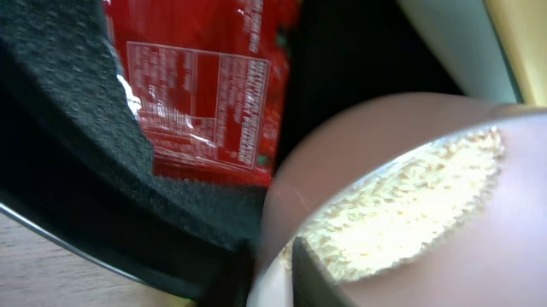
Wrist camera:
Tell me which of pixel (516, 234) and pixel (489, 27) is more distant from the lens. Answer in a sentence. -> Of pixel (516, 234) and pixel (489, 27), the one sitting further away is pixel (516, 234).
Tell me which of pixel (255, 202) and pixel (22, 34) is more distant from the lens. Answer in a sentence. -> Of pixel (255, 202) and pixel (22, 34), the one sitting further away is pixel (255, 202).
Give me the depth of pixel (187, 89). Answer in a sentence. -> From the viewpoint of this photo, pixel (187, 89) is 7.9 centimetres away.
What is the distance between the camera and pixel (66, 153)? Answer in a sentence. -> Measured from the camera, pixel (66, 153) is 9.3 centimetres away.
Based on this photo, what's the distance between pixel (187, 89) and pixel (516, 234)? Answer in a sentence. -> The estimated distance from pixel (516, 234) to pixel (187, 89) is 14.9 centimetres.
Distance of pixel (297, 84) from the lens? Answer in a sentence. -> From the lens, pixel (297, 84) is about 9.4 centimetres away.
